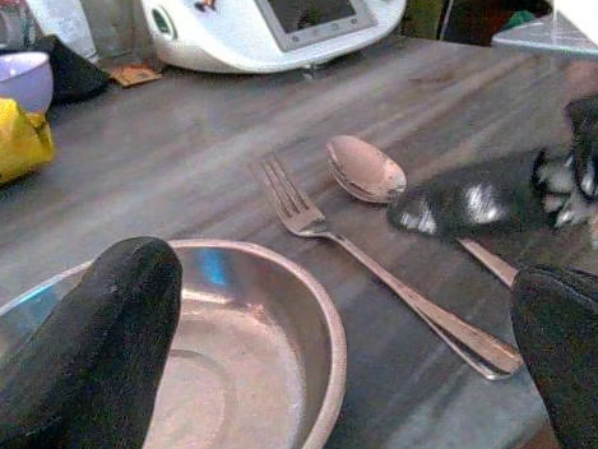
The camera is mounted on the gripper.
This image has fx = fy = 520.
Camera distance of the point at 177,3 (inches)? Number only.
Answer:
18.8
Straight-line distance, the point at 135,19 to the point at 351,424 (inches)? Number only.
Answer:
23.6
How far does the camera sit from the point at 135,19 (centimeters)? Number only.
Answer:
63.7
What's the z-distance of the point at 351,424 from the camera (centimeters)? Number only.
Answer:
18.1
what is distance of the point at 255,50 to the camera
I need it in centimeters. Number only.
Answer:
48.9
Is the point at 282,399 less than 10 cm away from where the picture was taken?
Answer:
Nope.
